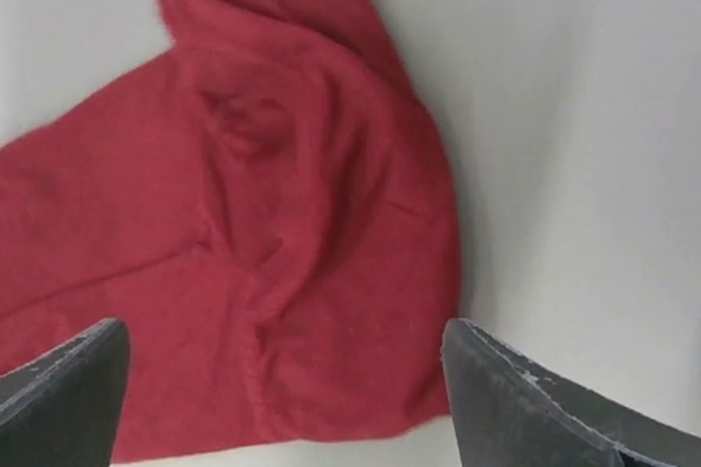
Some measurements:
- is the dark maroon t-shirt at (222, 266) on the gripper's right side
- No
- Distance the end effector must still advance to draw level with the dark maroon t-shirt at (222, 266)? Reply in plain English.
- 13.5cm along the approach axis.
